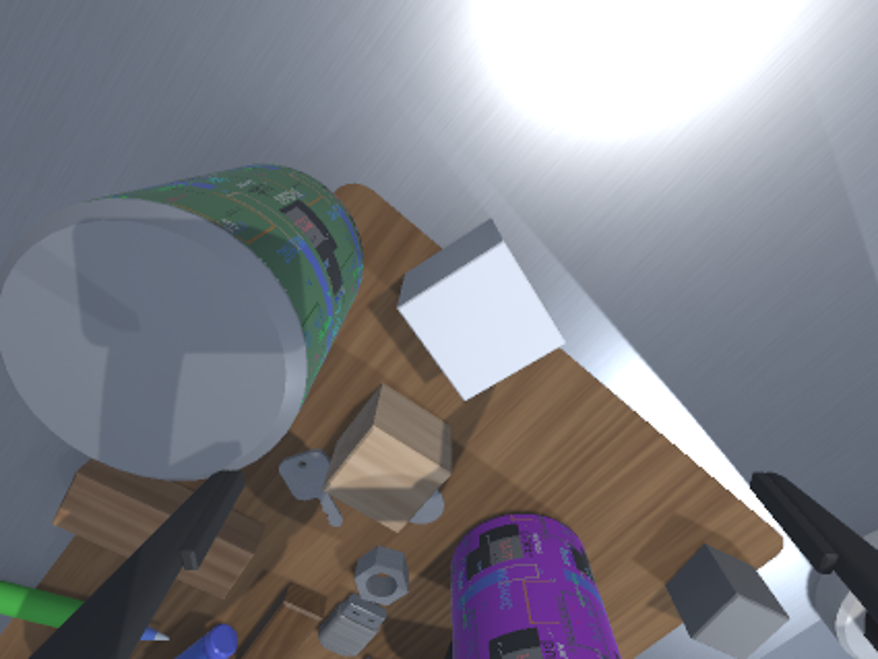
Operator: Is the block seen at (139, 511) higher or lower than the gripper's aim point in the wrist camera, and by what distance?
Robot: Down by 10.2 centimetres
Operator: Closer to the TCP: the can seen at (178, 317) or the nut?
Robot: The can
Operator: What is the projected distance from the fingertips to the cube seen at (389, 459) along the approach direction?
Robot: 9.2 centimetres
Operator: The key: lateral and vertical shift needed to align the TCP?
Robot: Left by 7.9 centimetres; down by 10.0 centimetres
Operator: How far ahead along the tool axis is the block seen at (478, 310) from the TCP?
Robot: 8.6 centimetres
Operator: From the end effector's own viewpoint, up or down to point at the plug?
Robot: Down
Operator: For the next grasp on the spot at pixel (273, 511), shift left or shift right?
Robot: Left
